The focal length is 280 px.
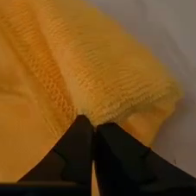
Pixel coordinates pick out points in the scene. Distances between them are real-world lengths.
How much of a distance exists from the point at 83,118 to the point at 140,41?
0.271 ft

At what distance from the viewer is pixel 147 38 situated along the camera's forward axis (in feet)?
0.54

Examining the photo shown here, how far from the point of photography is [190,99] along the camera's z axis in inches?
5.97

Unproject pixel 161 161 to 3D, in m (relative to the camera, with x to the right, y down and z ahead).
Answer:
(0.015, 0.015, 0.071)

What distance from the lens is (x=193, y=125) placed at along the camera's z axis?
0.489 ft

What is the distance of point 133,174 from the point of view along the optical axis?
2.54 inches

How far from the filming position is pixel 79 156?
0.07 meters

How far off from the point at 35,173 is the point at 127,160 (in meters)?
0.02

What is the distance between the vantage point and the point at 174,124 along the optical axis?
0.15 metres

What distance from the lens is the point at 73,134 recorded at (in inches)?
3.37

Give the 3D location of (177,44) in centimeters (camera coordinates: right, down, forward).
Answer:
(4.4, -3.0, 15.9)

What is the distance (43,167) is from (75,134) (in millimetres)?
22

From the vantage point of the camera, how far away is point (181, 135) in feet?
0.49

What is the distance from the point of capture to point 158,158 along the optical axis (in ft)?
0.24

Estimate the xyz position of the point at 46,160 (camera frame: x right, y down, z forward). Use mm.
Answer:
(-13, 15, 69)
